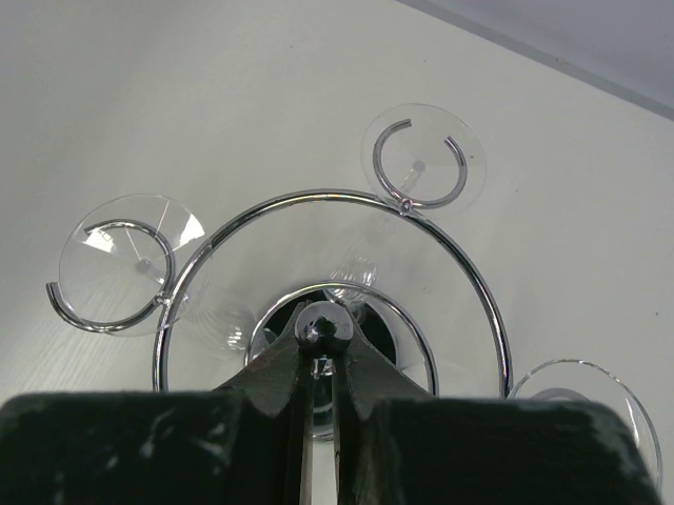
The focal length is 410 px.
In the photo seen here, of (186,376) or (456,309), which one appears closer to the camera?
(186,376)

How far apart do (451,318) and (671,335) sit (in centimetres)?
23.7

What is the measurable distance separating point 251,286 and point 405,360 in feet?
0.537

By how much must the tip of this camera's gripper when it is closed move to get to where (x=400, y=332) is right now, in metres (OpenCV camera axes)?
(0.065, 0.053, 0.245)

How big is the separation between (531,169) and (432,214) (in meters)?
0.132

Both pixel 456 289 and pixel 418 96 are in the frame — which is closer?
pixel 456 289

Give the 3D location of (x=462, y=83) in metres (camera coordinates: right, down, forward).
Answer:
(0.149, -0.204, 0.486)

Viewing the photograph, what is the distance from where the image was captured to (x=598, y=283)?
0.435 meters

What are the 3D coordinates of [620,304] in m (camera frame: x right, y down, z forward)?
(0.299, 0.051, 0.430)

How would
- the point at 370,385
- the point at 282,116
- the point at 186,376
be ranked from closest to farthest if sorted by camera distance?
1. the point at 370,385
2. the point at 186,376
3. the point at 282,116

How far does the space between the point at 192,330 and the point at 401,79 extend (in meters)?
0.360

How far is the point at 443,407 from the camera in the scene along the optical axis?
0.112ft

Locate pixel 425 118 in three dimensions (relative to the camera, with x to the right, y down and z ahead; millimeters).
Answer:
(101, -157, 468)

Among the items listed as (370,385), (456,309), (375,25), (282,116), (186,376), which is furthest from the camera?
(375,25)

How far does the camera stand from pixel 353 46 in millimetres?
486

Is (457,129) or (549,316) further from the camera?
(457,129)

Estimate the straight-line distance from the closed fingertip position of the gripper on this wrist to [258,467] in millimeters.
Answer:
111

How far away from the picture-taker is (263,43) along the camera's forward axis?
18.75 inches

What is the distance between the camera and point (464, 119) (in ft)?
1.552

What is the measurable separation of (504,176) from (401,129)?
0.126 metres

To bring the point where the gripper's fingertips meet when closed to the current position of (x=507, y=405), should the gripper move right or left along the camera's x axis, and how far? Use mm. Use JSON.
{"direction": "right", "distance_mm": 18}

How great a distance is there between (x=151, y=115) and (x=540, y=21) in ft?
1.542

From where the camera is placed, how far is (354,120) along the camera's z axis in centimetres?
46.0

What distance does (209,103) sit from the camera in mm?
450

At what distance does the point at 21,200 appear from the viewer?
0.403m

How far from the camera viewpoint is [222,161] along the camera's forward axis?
1.421ft

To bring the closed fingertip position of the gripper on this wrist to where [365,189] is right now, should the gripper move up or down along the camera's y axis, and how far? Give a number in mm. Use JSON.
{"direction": "up", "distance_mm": 90}
